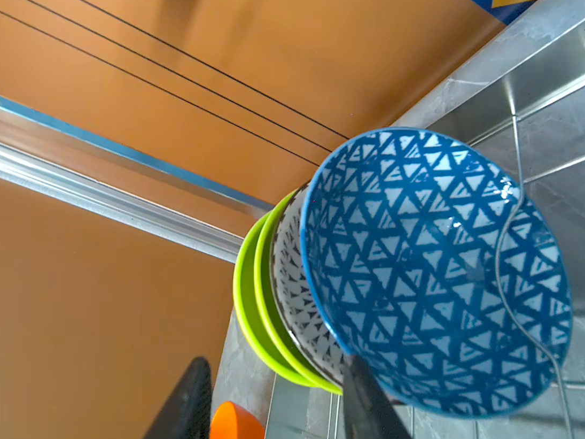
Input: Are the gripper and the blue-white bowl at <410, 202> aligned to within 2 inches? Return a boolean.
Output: false
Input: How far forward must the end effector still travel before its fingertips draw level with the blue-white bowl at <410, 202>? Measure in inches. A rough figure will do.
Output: 4
